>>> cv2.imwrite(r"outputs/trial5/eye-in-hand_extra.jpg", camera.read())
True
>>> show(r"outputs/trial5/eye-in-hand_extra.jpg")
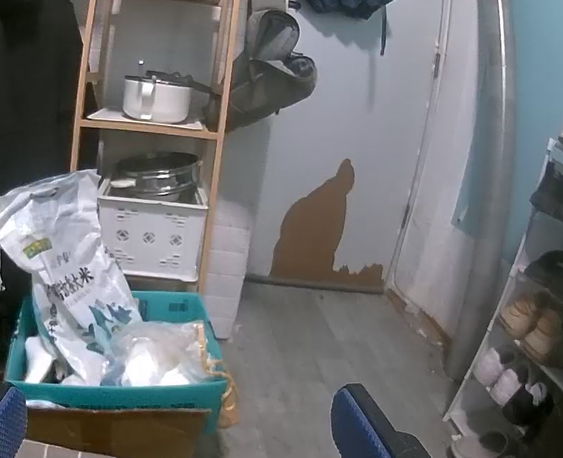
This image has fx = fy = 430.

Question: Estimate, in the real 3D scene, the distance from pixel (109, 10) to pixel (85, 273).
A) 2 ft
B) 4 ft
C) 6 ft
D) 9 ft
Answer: A)

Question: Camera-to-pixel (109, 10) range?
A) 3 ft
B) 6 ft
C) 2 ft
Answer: A)

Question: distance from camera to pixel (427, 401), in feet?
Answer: 4 ft

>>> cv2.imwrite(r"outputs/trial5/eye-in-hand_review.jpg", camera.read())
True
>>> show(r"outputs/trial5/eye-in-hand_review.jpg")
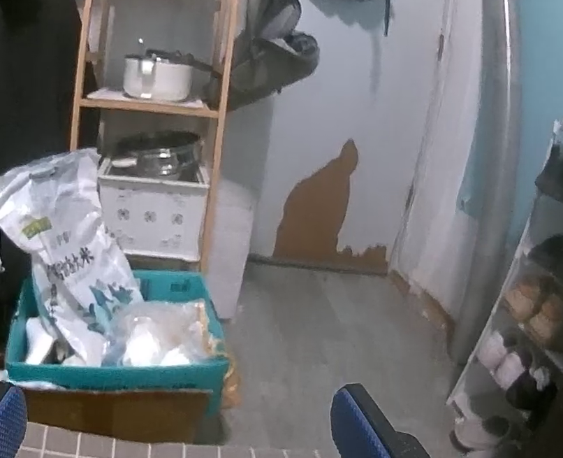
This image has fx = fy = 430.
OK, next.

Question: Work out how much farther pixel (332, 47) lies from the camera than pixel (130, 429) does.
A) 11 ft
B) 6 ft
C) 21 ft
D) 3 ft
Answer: D)

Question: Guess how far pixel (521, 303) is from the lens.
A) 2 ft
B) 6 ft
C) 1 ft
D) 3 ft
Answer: D)

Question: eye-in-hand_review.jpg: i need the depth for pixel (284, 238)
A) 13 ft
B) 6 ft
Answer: B)

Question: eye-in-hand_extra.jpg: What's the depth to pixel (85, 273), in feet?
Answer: 2 ft

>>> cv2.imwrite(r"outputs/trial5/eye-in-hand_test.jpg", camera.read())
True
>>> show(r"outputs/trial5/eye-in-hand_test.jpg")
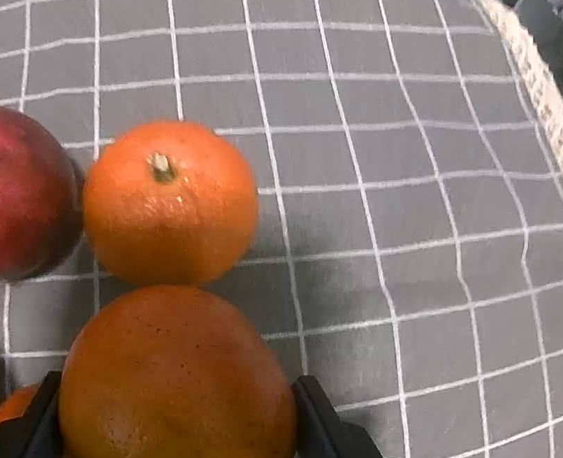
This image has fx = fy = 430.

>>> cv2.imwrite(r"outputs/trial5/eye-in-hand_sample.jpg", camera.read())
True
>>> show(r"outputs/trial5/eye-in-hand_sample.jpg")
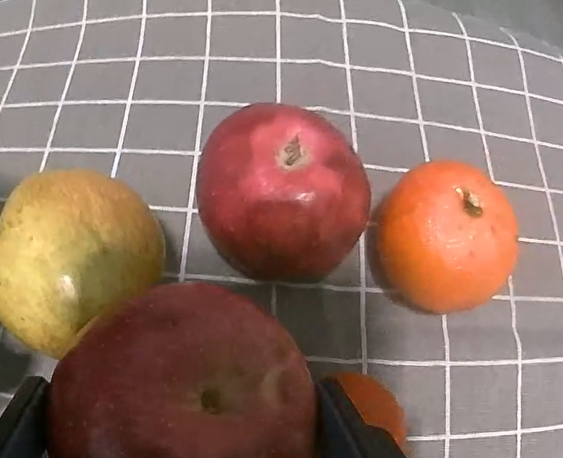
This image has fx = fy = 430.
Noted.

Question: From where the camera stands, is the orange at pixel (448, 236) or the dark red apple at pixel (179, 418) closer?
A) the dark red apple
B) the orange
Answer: A)

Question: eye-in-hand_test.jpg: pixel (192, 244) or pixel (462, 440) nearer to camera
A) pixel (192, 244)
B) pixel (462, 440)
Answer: A)

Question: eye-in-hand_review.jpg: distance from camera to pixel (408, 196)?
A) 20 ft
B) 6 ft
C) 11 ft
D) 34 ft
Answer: B)

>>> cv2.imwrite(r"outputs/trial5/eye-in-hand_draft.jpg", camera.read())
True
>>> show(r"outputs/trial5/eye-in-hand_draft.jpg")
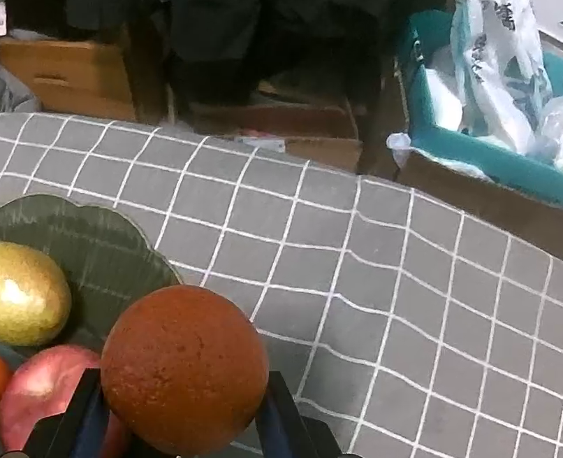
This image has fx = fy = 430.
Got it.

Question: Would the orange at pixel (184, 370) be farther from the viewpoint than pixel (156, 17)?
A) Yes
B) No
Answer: B)

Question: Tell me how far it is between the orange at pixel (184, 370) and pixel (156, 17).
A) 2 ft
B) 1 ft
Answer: A)

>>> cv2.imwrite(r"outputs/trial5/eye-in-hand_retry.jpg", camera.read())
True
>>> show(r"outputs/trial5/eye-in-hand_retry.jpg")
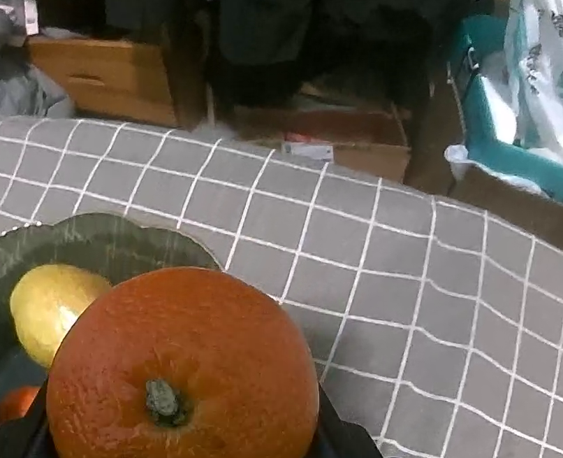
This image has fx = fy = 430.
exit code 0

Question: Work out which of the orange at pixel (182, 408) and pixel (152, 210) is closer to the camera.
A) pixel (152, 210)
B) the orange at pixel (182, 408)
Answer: B)

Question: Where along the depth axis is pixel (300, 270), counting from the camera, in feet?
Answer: 1 ft

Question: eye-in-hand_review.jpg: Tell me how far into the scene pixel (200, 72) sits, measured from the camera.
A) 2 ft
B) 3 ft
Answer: B)

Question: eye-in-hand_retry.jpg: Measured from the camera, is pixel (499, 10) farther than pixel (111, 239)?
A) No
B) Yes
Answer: B)

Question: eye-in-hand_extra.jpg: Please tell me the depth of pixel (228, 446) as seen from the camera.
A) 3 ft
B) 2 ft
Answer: A)

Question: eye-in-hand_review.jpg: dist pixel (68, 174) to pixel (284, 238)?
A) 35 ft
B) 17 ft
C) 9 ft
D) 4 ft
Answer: D)

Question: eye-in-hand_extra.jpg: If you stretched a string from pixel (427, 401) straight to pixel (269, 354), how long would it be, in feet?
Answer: 2 ft

